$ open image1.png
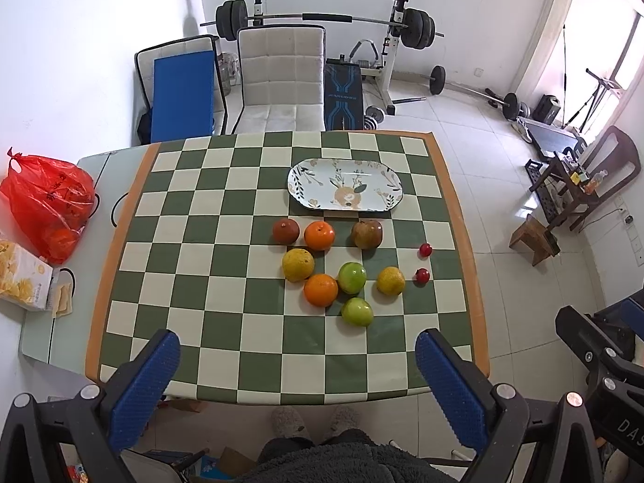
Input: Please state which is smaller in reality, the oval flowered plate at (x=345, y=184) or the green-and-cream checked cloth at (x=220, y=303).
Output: the oval flowered plate
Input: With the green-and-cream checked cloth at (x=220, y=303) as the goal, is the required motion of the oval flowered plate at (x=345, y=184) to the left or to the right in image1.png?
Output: left
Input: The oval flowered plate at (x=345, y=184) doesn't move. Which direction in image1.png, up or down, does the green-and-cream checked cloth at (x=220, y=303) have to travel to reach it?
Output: up
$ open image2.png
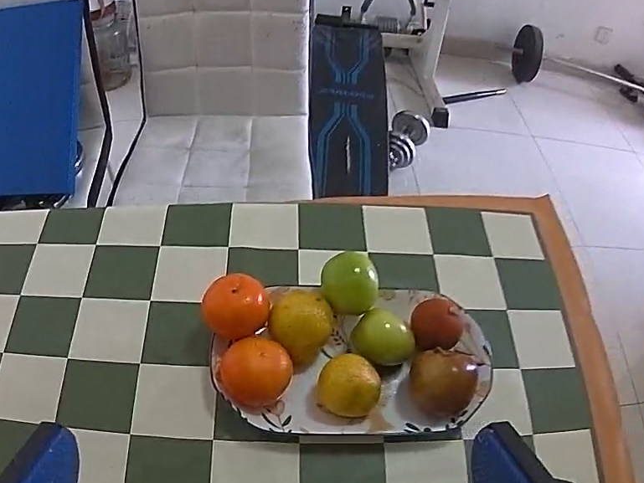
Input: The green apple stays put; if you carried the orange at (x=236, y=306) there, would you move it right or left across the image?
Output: right
